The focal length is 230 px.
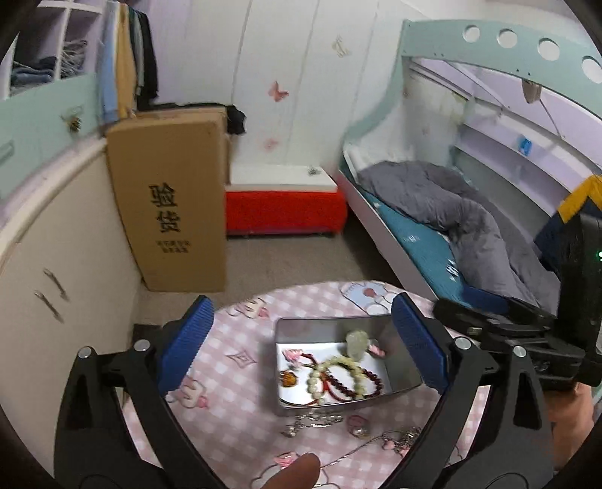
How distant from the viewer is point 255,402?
0.646ft

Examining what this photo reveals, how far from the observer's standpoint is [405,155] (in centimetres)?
167.0

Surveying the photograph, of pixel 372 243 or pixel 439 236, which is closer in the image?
pixel 439 236

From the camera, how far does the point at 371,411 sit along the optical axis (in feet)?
0.659

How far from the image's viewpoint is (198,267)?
99.9 cm

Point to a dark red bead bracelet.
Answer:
[371,386]

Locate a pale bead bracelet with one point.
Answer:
(318,372)

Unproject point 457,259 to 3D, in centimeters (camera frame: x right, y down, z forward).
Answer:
(73.7, 12.7, 92.8)

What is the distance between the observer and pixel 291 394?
210 mm

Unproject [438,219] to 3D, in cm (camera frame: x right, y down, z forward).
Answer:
(71.1, -6.9, 106.7)

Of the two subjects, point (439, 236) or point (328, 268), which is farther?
point (328, 268)

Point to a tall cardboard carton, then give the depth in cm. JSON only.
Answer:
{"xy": [169, 203], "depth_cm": 76.7}

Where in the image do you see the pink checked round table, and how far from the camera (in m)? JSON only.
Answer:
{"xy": [233, 380], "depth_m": 0.213}

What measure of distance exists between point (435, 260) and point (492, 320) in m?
0.948

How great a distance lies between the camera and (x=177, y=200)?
0.771 meters

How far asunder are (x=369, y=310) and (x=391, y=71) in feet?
5.351

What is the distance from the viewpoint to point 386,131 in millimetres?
1540

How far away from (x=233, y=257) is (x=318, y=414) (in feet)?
3.949

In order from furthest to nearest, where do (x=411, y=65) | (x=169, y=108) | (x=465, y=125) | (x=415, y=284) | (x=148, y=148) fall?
(x=465, y=125), (x=411, y=65), (x=169, y=108), (x=415, y=284), (x=148, y=148)

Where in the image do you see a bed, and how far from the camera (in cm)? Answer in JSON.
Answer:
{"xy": [452, 218], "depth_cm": 101.7}

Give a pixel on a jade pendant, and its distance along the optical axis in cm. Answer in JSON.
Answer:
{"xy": [356, 341], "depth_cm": 26.5}

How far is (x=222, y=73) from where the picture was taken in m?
1.058

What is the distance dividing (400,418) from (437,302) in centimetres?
18.3
